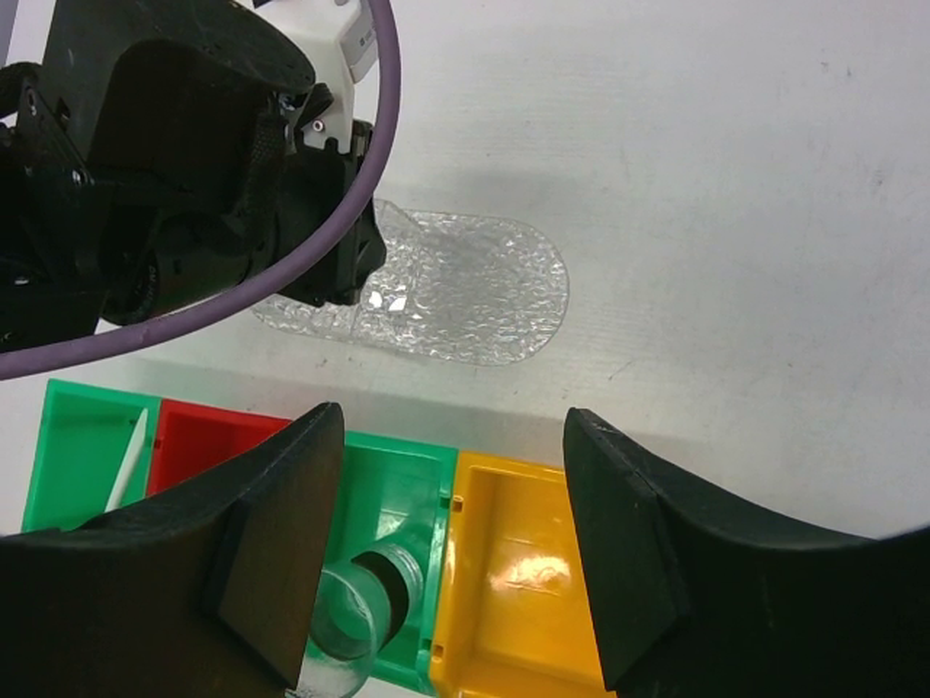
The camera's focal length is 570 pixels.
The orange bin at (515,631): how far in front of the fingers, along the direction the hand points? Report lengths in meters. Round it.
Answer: 0.03 m.
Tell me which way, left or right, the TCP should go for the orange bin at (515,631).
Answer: Right.
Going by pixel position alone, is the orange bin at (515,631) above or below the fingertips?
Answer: Below.
